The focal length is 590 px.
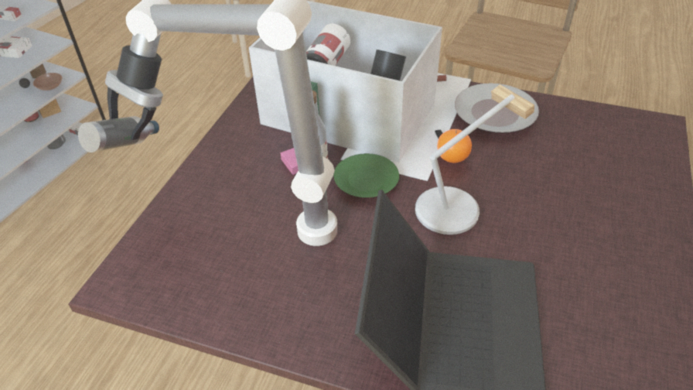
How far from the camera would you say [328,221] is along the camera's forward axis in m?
1.223

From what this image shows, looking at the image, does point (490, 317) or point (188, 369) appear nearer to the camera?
point (490, 317)

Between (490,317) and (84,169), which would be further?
(84,169)

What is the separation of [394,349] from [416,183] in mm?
495

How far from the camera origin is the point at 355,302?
1.119 metres

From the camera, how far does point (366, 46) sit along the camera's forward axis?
1538 mm

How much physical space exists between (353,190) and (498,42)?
1.448 metres

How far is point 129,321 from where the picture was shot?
110.1 centimetres

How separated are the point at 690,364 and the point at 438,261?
463mm

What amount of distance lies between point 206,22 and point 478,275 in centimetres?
67.7

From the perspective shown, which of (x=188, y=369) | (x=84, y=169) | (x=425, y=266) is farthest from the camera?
(x=84, y=169)

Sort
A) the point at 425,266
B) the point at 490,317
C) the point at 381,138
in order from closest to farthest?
the point at 490,317 → the point at 425,266 → the point at 381,138

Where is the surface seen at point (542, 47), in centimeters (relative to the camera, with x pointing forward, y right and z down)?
(243.3, 80.4, -60.4)

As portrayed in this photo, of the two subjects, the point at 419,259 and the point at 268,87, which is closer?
the point at 419,259

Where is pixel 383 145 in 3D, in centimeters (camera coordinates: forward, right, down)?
(138.8, 8.6, -11.7)

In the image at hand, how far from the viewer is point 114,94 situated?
120.7cm

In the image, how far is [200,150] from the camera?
4.765ft

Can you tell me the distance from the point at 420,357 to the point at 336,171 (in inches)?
19.79

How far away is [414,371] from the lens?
0.979 m

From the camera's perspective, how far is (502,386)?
979 millimetres

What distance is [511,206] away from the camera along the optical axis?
1.292 m

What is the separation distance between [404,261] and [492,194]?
348 mm

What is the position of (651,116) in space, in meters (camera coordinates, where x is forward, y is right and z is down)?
(1.509, 0.776, -0.200)
